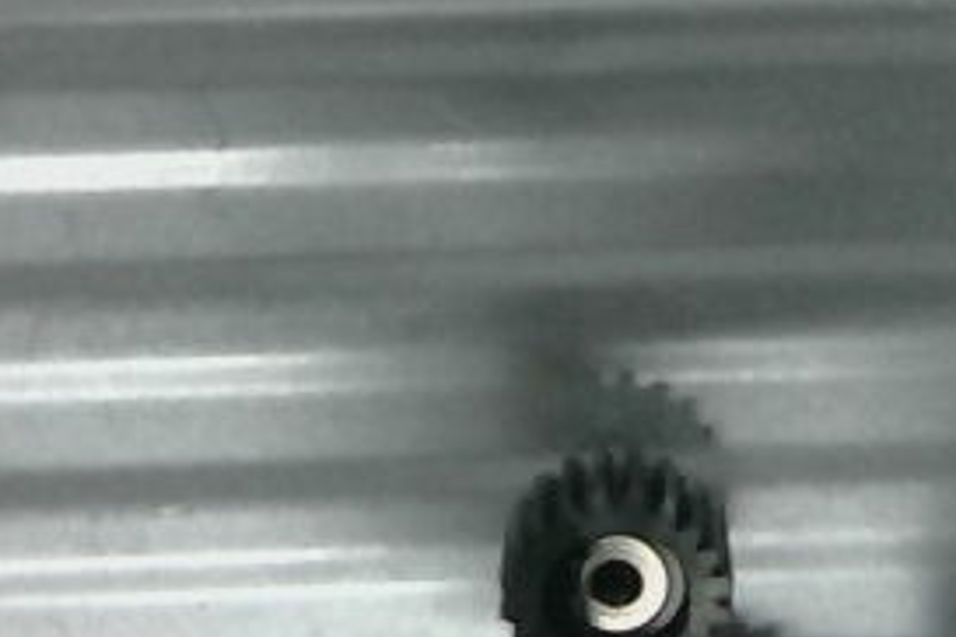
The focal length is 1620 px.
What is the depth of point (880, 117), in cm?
15.0
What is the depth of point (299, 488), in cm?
15.5
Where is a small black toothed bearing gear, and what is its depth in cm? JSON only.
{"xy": [614, 558], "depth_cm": 14.6}
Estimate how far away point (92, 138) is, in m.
0.150
